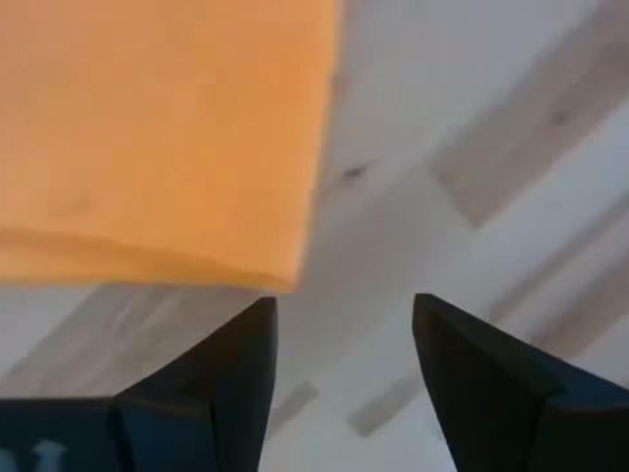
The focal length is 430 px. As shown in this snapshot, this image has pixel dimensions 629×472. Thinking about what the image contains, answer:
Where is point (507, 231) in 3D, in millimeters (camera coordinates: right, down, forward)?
(87, -2, 193)

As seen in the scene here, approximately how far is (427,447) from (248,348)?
0.564 ft

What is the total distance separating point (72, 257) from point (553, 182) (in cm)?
20.6

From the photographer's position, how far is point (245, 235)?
0.170m

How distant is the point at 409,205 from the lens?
183 millimetres

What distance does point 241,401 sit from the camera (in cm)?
6.9

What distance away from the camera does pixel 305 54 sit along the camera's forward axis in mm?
161

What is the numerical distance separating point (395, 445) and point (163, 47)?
20.1 cm

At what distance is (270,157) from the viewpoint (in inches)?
6.55

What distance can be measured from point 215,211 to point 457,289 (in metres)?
0.113

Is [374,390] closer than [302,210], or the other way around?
[302,210]

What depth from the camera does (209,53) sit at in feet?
0.510

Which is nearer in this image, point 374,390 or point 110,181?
point 110,181

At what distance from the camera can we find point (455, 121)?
0.588 ft

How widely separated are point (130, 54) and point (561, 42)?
6.86 inches

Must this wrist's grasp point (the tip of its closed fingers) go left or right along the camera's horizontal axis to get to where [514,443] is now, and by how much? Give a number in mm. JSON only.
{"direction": "right", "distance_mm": 23}

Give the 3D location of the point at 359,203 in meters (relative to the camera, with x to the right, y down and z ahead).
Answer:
(0.019, -0.013, 0.179)

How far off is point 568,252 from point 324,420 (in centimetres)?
13.8

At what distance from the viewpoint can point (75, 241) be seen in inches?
6.29

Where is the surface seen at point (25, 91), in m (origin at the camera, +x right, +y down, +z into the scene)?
(-0.104, -0.052, 0.149)

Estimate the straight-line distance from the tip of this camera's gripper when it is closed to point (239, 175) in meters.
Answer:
0.080

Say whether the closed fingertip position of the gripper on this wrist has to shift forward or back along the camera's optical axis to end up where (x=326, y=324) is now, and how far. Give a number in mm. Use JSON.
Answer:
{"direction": "forward", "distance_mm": 77}

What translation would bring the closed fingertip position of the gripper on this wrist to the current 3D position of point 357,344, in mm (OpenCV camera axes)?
(12, 28, 81)

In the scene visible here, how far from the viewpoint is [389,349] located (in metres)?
0.194

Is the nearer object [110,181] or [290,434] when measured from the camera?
[110,181]
